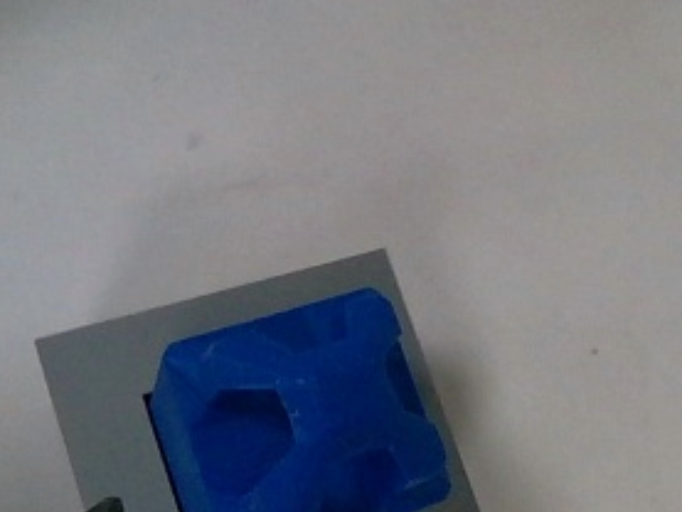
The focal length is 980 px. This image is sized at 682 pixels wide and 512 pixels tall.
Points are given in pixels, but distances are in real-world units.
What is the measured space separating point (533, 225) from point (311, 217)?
0.085m

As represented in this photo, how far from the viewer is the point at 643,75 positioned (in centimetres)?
40.6

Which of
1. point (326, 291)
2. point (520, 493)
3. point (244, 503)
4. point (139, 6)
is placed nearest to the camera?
point (244, 503)

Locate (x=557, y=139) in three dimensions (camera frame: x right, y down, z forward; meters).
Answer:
(0.086, -0.046, 0.384)

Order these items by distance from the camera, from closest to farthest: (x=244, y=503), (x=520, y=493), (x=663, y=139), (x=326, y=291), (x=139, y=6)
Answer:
(x=244, y=503), (x=326, y=291), (x=520, y=493), (x=139, y=6), (x=663, y=139)

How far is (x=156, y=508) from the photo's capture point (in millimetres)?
225

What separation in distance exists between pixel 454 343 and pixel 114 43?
159 mm

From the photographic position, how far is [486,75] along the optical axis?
386 millimetres

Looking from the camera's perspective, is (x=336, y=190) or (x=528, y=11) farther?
(x=528, y=11)

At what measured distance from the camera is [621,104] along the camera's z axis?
0.398 meters

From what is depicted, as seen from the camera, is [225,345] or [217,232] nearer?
[225,345]

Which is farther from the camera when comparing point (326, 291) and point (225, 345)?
point (326, 291)

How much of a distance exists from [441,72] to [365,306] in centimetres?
21.4

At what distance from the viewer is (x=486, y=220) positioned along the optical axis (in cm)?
36.4

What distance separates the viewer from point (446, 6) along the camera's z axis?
0.393 meters

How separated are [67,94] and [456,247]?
14.4 cm

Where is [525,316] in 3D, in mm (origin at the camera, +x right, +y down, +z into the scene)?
(68, 22, 354)

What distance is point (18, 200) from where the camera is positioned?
330 mm

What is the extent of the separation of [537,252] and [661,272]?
5.3cm

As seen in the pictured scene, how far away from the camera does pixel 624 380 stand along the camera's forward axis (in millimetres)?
354

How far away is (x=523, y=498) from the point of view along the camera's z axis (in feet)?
1.081

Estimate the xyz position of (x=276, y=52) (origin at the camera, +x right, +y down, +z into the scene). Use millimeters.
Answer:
(-23, -74, 369)

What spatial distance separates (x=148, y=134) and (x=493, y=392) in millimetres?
149
